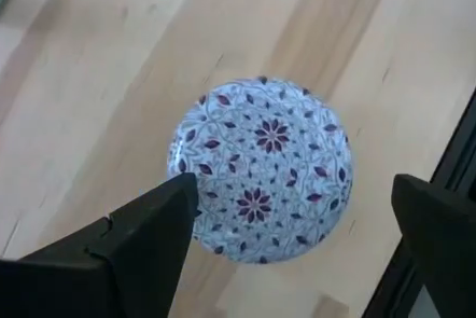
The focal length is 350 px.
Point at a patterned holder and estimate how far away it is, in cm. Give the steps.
Position in the image: (262, 169)
Edge pixels: (225, 83), (298, 254)
Apparent span = sqrt((298 - 225)^2 + (254 - 83)^2) = 186 px
True span ≈ 6.3 cm
Depth = focal length * true span / apparent span = 350 * 6.3 / 186 = 11.9 cm
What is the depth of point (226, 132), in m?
0.113
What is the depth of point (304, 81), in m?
0.161
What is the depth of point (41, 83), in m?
0.139
